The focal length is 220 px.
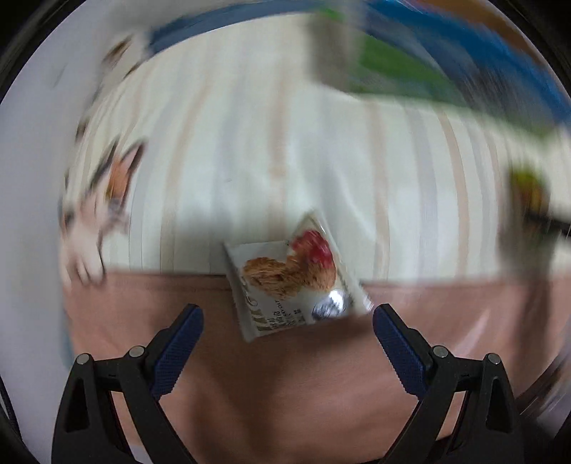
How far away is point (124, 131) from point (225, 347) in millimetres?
229

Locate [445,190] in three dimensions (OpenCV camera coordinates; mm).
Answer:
(116, -37, 127)

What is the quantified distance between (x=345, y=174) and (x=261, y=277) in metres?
0.09

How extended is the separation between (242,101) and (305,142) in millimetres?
69

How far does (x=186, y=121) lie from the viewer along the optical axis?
6.04 inches

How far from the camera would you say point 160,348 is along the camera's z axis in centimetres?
6.6

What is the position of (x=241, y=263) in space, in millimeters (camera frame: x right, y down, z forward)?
(-28, 13, 132)

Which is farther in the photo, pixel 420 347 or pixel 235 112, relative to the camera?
pixel 235 112

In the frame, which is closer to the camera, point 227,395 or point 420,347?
point 420,347

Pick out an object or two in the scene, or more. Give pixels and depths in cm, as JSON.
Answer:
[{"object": "pink cloth", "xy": [249, 374], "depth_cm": 13.3}]

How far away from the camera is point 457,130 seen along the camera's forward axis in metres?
0.13

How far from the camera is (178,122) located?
0.506 feet

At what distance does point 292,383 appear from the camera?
0.433ft

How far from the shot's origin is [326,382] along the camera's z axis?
13.0cm

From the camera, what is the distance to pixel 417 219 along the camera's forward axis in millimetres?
129

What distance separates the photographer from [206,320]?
13.7 centimetres

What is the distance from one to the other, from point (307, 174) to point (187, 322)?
112mm

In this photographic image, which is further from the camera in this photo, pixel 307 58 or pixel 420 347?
pixel 307 58
